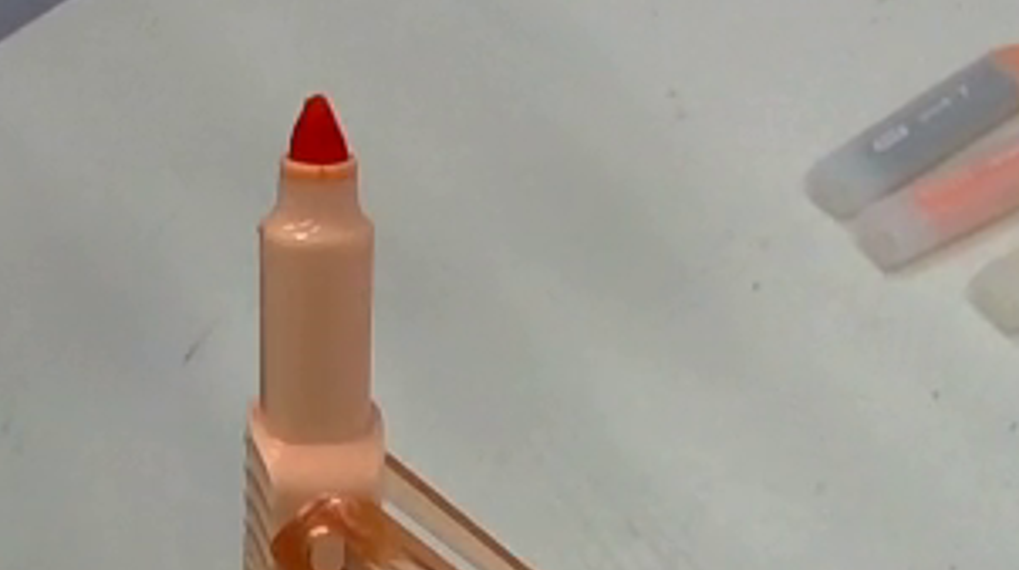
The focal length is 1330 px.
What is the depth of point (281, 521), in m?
0.120
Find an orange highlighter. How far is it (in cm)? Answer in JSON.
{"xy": [366, 564], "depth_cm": 12.3}
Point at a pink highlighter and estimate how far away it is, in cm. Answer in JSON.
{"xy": [905, 227], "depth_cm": 43.1}
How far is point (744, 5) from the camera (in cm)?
51.8
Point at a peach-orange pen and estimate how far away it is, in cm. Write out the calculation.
Position in the image: (312, 416)
Edge pixels: (249, 470), (384, 474)
Apparent size = √((384 - 249)² + (474 - 470)²) = 135 px
True size ≈ 1.2 cm
Distance from the camera = focal length · true size / apparent size = 1330 · 1.2 / 135 = 11.8 cm
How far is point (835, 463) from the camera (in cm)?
40.4
